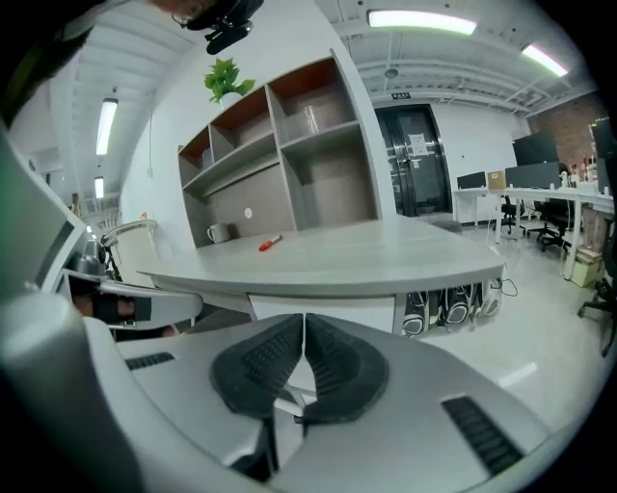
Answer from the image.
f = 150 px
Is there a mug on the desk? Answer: Yes, a mug is sitting on the desk near the shelves.
Okay, pixel (294, 218) versus pixel (302, 183): which one's closer to the camera? Answer: Pixel (294, 218).
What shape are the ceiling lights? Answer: Long, narrow rectangles
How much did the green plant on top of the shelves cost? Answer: The photo can't tell us what the plant cost.
Distance of pixel (338, 239) from the lens, in millimetres? Answer: About 255 mm.
how far away is pixel (443, 261) from the camera in this shot
(Unit: millimetres) Answer: About 96 mm.
How much more depth does pixel (178, 191) have than the spot near (337, 303), in millimetres? Answer: About 658 mm.
